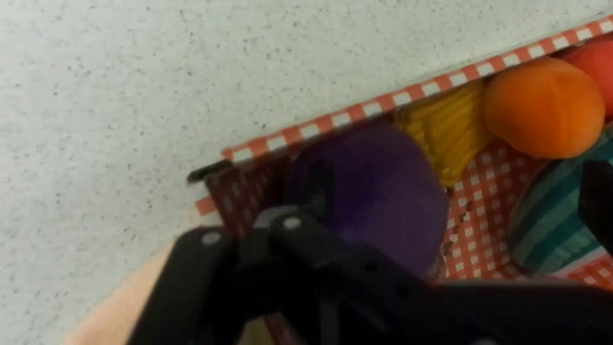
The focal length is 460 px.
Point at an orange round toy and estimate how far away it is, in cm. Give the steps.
Pixel: (542, 104)
Edge pixels: (491, 80), (599, 134)
Span in pixels = √((599 − 491)² + (134 − 80)²) = 121 px
Physical span ≈ 5.5 cm
Distance = focal length × physical span / span in pixels = 460 × 5.5 / 121 = 20.9 cm
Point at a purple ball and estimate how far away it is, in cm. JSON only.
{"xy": [387, 204], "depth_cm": 18.0}
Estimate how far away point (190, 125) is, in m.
0.223
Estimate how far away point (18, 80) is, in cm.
20.0
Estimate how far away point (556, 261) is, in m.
0.240
